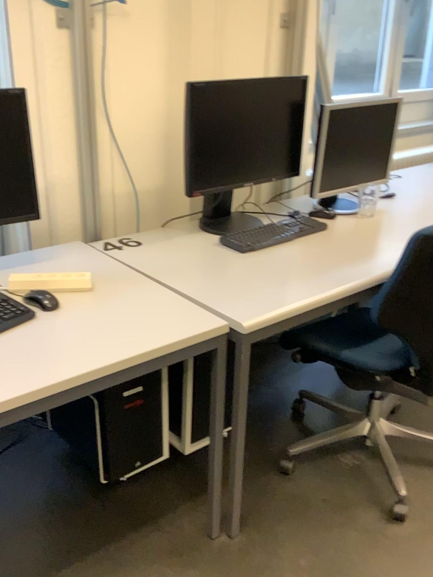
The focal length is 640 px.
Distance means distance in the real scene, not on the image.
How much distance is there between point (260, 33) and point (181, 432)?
5.17 ft

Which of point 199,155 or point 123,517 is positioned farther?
point 199,155

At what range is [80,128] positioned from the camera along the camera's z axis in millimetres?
2144

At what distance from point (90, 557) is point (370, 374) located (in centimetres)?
105

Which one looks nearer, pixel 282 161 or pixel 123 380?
pixel 123 380

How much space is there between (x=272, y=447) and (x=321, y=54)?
65.2 inches

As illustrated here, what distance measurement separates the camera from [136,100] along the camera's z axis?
2.30 m

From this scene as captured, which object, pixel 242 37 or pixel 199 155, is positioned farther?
pixel 242 37

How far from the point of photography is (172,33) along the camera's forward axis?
2.30 meters

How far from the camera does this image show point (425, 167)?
140 inches

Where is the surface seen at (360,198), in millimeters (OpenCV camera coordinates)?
(622, -388, 2793)

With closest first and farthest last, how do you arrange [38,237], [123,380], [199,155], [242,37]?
[123,380] < [199,155] < [38,237] < [242,37]

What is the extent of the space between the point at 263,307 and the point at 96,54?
1.03 meters

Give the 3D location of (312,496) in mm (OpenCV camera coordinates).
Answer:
(319, 692, 2132)

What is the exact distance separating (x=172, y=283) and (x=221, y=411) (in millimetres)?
446

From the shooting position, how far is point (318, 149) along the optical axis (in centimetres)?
252

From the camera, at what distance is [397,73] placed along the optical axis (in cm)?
401

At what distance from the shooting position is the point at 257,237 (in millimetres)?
2272

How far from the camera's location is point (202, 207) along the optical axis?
2.34 metres

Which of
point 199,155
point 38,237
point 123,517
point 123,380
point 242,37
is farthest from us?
point 242,37

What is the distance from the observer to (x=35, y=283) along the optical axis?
1.84 m

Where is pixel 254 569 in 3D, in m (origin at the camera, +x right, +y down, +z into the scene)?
(0.11, 0.81, 1.83)

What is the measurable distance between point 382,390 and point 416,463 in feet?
1.12
